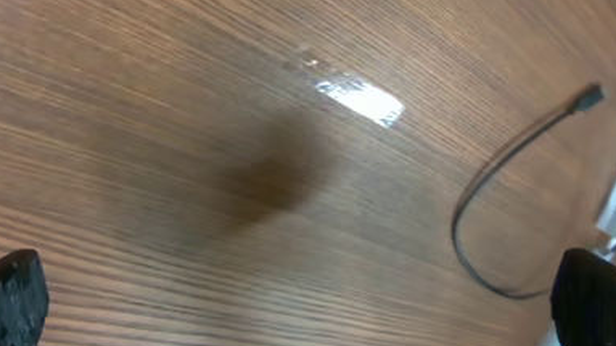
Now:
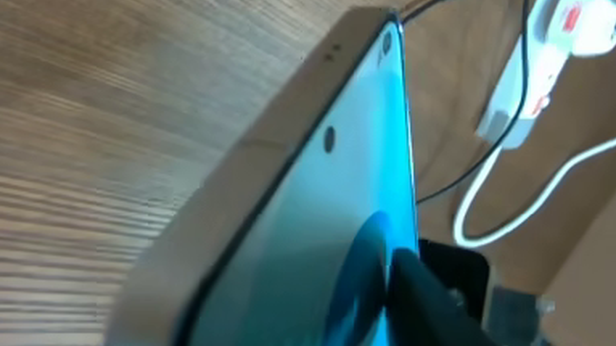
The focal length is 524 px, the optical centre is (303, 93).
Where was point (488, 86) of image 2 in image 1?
[607, 183]
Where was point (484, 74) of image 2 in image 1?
[606, 173]
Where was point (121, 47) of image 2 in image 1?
[320, 167]
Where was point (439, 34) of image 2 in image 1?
[567, 141]
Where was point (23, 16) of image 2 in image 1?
[258, 149]
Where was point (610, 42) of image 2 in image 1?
out of view
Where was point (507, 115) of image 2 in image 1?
out of view
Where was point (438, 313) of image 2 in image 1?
on the gripper
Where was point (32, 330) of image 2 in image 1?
out of view
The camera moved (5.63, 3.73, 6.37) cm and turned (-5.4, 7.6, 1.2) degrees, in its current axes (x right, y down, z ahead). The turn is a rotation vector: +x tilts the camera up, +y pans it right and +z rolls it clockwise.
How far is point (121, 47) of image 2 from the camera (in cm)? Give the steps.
Same point in image 1: (320, 167)
Lens distortion: small
Without the rotation = (320, 167) rotated by (5.4, -7.6, -1.2) degrees = (251, 118)
Parallax in x = 251 - 121 = 130 px
Pixels from centre = 251 - 303 = -52 px
Depth = (focal length * move right - pixels from centre * move ahead) / parallax = (524 * 5.63 - (-52) * 6.37) / 130 = (2950.12 - (-331.24)) / 130 = 3281.36 / 130 = 25.2 cm
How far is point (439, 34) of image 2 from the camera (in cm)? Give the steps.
Same point in image 1: (567, 141)
Lens distortion: small
Without the rotation = (567, 141) rotated by (5.4, -7.6, -1.2) degrees = (484, 86)
Parallax in y = 86 - 34 = 52 px
Pixels from centre = 86 - 93 = -7 px
Depth = (focal length * move down - pixels from centre * move ahead) / parallax = (524 * 3.73 - (-7) * 6.37) / 52 = (1954.52 - (-44.59)) / 52 = 1999.11 / 52 = 38.4 cm
